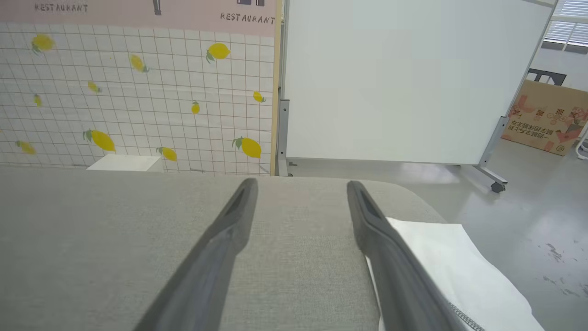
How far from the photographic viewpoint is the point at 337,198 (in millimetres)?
406

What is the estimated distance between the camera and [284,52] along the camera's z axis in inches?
35.87

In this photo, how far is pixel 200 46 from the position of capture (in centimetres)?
75.2

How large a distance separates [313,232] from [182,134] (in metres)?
0.773

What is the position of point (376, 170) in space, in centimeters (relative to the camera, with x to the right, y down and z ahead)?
(47.1, 3.1, 129.8)

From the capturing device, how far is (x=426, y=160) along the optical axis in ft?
4.051

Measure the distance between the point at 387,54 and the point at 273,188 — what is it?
87.2cm

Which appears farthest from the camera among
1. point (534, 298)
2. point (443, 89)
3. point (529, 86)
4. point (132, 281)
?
point (529, 86)

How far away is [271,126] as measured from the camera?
90.1cm

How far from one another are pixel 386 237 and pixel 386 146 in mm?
1191

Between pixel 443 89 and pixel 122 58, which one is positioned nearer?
pixel 122 58

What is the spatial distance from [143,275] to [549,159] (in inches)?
99.50

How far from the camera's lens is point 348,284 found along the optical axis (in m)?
0.255

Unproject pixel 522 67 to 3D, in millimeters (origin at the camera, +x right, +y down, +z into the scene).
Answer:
(1090, -469, 1025)

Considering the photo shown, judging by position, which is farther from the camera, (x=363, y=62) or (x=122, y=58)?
(x=363, y=62)

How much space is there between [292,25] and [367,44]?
31.9 cm

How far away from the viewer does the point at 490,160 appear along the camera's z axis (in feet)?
5.066

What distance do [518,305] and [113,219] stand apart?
0.516 m

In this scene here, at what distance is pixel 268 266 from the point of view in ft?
0.866

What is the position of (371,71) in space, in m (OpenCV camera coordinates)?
(0.338, -0.414, 0.988)

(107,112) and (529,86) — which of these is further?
(529,86)

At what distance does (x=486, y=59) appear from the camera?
998 mm

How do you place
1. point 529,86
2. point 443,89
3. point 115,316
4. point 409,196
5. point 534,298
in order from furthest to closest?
point 529,86
point 443,89
point 534,298
point 409,196
point 115,316
